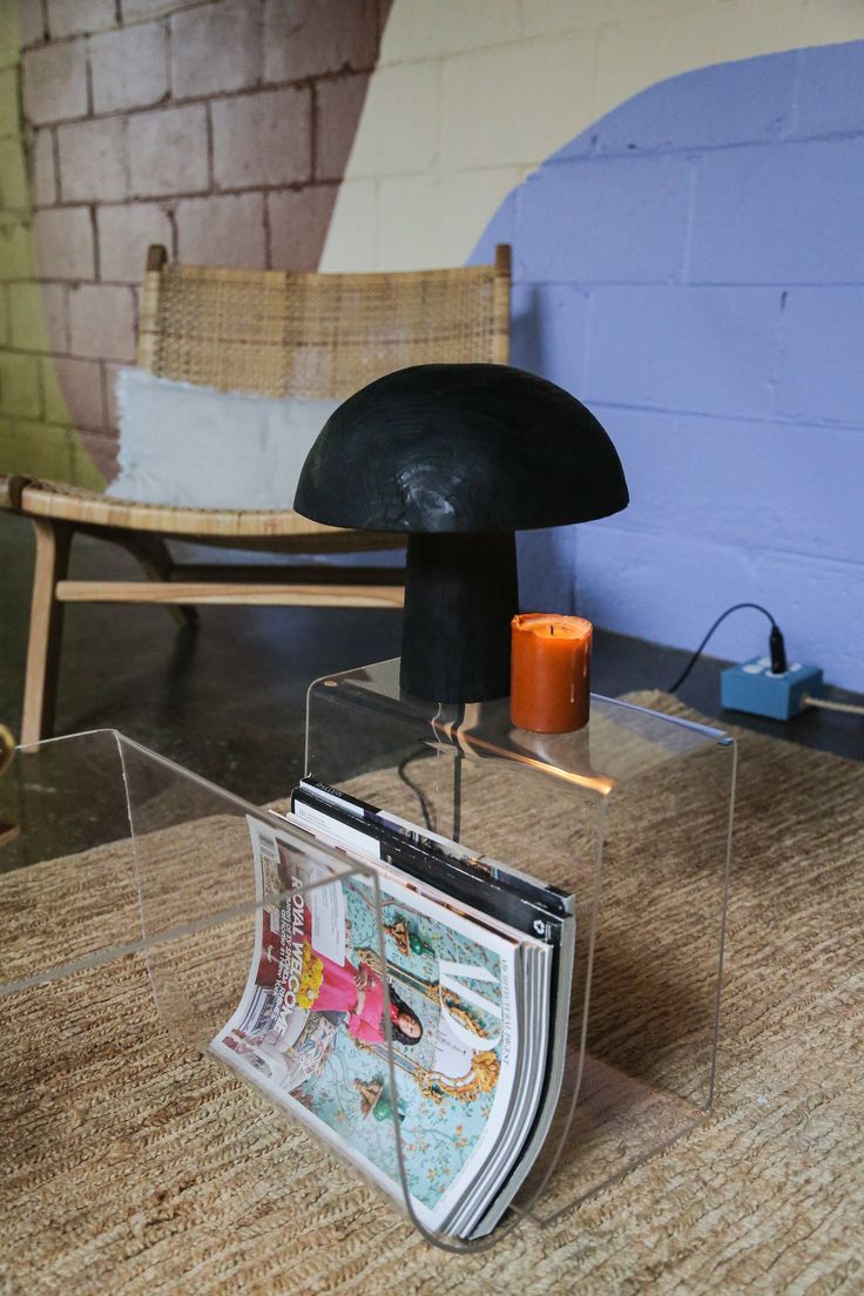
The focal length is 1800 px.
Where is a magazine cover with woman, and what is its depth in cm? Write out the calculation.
Location: (422, 1008)
Edges: (250, 818), (499, 1187)
Apparent size = √((499 - 250)² + (1187 - 818)²) = 445 px
Physical size ≈ 35.9 cm
Distance from the camera = focal length × physical size / apparent size = 1800 × 35.9 / 445 = 145.2 cm
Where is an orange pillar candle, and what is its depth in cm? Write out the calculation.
Location: (549, 673)
Edges: (549, 733), (551, 614)
Apparent size = √((551 - 549)² + (733 - 614)²) = 119 px
Physical size ≈ 9.9 cm
Distance from the camera = focal length × physical size / apparent size = 1800 × 9.9 / 119 = 149.7 cm
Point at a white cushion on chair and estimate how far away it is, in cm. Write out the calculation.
Location: (210, 445)
Edges: (122, 439), (311, 447)
Apparent size = √((311 - 122)² + (447 - 439)²) = 189 px
Physical size ≈ 28.3 cm
Distance from the camera = focal length × physical size / apparent size = 1800 × 28.3 / 189 = 269.5 cm
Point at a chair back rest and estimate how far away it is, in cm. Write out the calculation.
Location: (316, 325)
Edges: (140, 331), (508, 318)
Apparent size = √((508 - 140)² + (331 - 318)²) = 368 px
Physical size ≈ 57.5 cm
Distance from the camera = focal length × physical size / apparent size = 1800 × 57.5 / 368 = 281.2 cm
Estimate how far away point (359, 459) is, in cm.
149.9
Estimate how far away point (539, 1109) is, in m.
1.413
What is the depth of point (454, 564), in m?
1.573
